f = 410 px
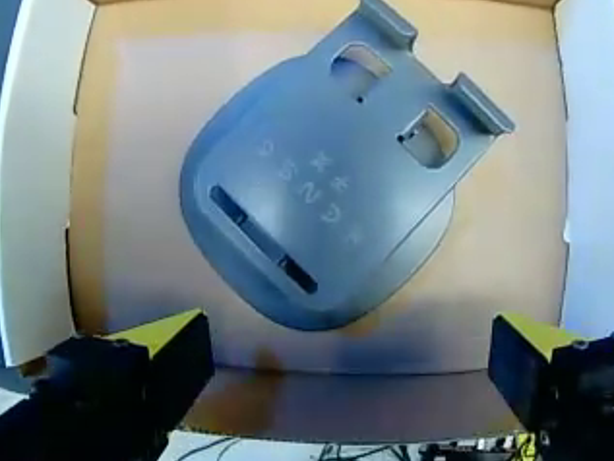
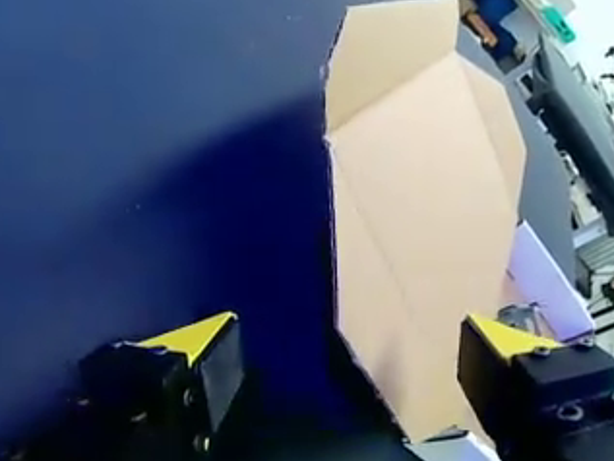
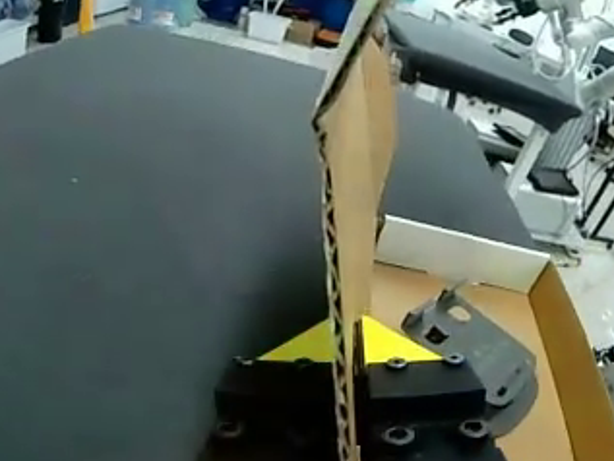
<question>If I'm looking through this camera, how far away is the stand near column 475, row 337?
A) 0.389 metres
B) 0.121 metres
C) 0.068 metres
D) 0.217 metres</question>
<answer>D) 0.217 metres</answer>
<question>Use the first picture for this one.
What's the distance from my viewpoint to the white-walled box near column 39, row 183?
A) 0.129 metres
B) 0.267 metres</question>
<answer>A) 0.129 metres</answer>
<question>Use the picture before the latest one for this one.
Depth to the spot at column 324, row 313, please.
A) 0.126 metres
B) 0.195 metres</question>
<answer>B) 0.195 metres</answer>
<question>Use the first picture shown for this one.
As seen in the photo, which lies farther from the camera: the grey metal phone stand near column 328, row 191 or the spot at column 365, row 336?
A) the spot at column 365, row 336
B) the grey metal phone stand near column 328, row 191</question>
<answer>A) the spot at column 365, row 336</answer>
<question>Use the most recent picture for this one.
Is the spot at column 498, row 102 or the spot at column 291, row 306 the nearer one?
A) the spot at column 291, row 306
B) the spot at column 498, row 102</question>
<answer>A) the spot at column 291, row 306</answer>
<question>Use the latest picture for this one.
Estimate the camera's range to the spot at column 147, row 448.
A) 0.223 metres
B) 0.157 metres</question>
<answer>B) 0.157 metres</answer>
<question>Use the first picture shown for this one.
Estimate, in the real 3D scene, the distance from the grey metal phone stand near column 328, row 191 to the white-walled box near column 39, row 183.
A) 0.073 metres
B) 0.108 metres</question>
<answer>B) 0.108 metres</answer>
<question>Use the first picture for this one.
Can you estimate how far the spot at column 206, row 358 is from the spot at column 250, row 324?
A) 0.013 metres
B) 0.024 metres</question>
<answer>B) 0.024 metres</answer>
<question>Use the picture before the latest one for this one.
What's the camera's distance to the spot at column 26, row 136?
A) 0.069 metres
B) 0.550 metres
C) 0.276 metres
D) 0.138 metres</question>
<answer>D) 0.138 metres</answer>
